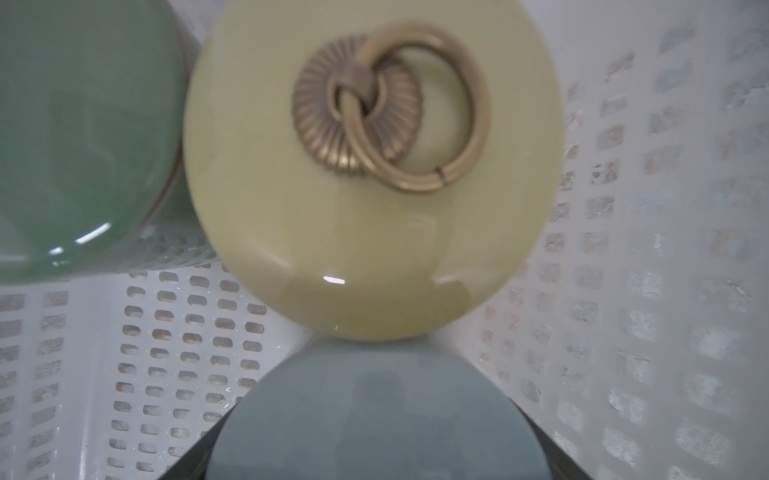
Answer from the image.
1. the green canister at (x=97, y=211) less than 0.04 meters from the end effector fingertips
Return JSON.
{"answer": false}
